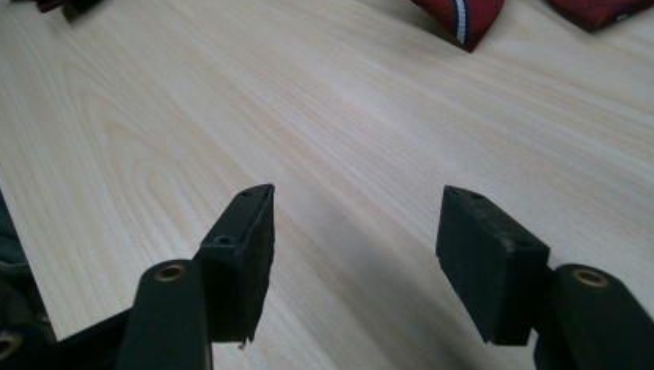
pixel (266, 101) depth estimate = 0.17 metres
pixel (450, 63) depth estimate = 0.16 metres
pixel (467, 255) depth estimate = 0.08 metres
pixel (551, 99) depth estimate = 0.14 metres
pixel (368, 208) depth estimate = 0.14 metres
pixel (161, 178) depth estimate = 0.17 metres
